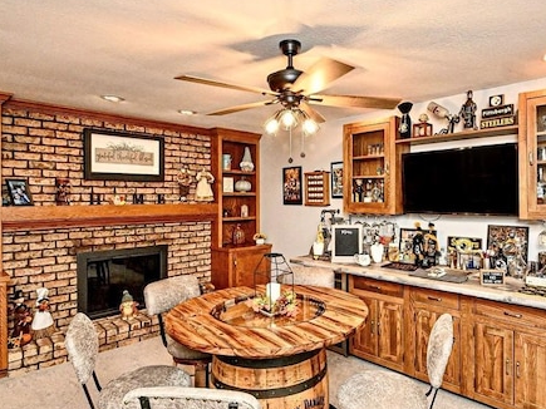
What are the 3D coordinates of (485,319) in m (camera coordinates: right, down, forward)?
(1.58, 0.85, 2.63)

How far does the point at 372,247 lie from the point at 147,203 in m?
2.82

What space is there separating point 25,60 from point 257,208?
3572 mm

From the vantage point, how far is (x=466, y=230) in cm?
330

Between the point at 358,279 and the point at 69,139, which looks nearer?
the point at 358,279

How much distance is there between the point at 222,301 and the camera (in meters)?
2.65

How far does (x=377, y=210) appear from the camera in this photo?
12.3 ft

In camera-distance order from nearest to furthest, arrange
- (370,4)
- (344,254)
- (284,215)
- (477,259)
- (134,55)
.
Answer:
(370,4)
(134,55)
(477,259)
(344,254)
(284,215)

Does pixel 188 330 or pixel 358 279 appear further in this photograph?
pixel 358 279

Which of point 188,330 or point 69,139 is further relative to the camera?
point 69,139

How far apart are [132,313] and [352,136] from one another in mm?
3230

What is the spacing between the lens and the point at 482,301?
2.64 m

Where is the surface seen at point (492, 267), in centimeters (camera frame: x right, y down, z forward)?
(191, 55, 306)

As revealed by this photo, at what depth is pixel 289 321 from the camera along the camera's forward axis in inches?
87.0

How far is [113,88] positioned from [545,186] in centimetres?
363

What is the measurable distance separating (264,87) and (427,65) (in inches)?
52.3

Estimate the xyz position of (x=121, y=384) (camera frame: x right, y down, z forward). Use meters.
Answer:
(-0.82, 0.99, 2.21)

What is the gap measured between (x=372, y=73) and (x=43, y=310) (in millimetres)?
3840

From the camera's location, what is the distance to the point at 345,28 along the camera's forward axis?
1.98 metres

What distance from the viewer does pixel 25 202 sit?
4.03 m

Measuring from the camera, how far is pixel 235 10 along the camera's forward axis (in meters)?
1.84

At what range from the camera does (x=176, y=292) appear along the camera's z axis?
3.00 metres

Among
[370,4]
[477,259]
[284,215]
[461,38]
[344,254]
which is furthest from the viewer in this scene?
[284,215]
